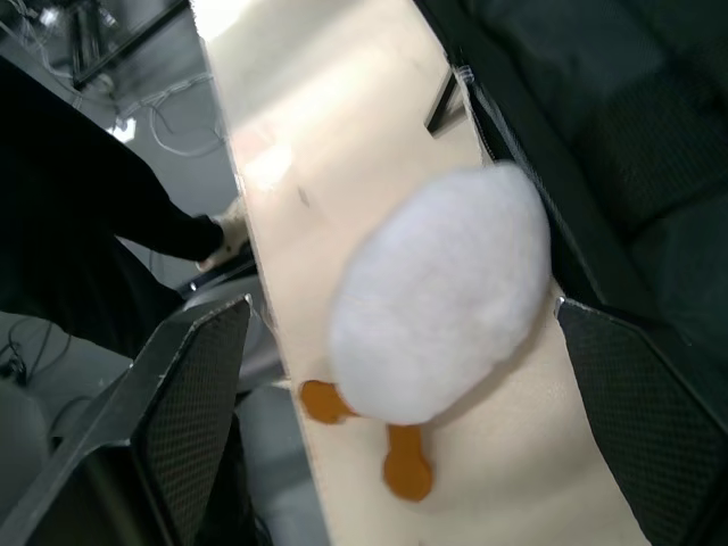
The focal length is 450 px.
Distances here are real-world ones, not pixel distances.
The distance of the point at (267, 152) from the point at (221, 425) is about 17 centimeters.
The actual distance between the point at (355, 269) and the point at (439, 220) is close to 3 centimeters.
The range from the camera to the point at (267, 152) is 22 centimeters.
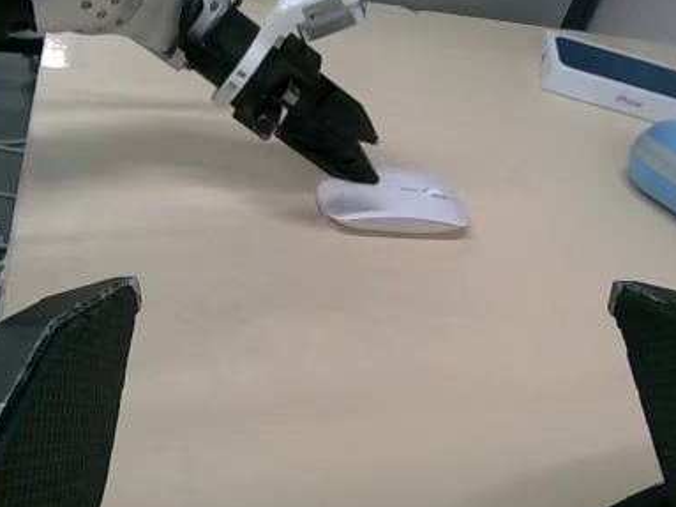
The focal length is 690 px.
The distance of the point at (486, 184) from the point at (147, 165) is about 25 centimeters.
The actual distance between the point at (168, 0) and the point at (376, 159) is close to 19 centimeters.
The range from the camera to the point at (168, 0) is 39 centimeters.
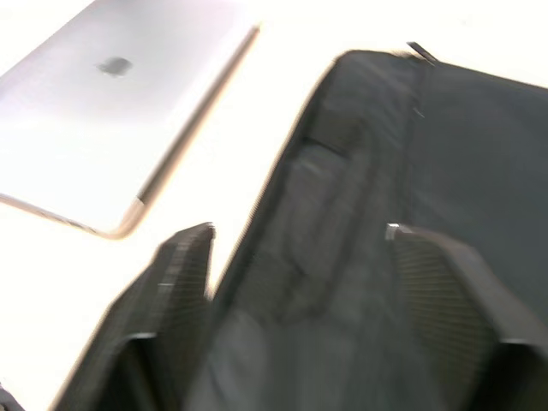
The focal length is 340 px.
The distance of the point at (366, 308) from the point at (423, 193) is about 10 centimeters.
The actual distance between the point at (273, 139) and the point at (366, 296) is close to 14 centimeters.
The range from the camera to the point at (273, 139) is 27 centimeters.
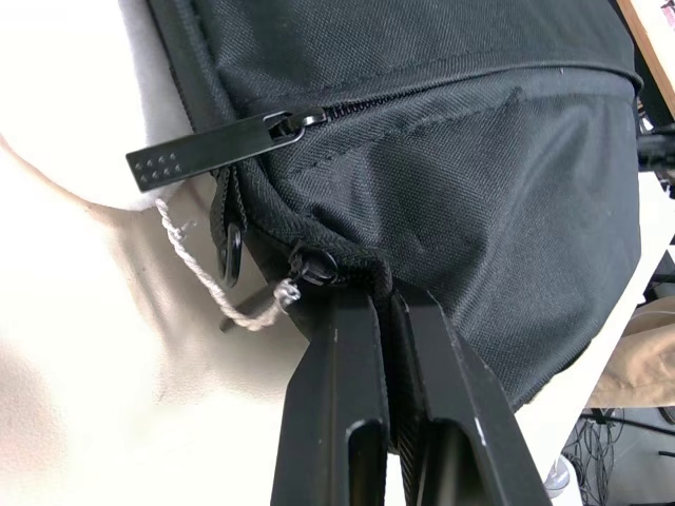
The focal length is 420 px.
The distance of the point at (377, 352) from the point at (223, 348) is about 7 centimeters.
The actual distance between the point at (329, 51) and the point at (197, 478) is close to 12 centimeters.
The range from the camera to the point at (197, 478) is 12 centimeters.
